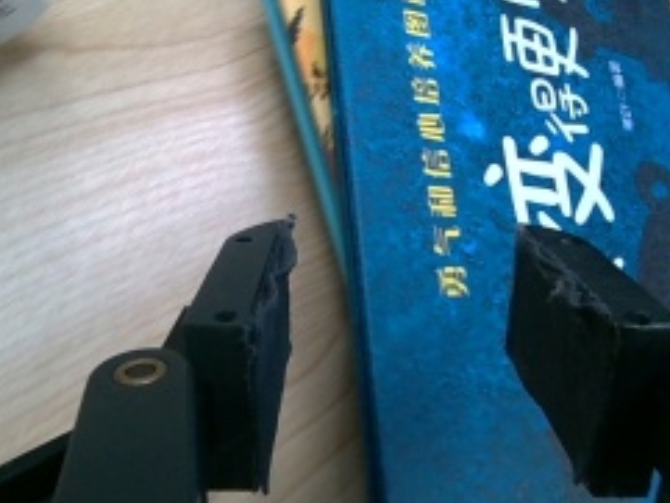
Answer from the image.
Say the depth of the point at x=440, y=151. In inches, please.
6.1 in
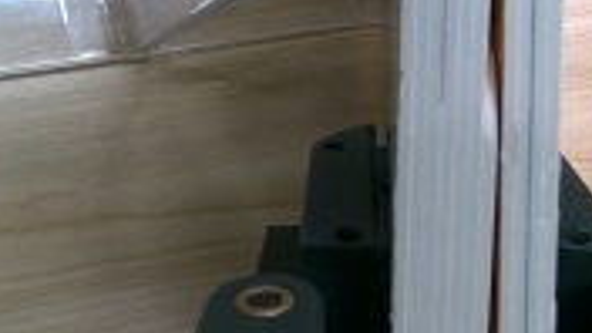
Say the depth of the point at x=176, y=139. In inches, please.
6.8 in
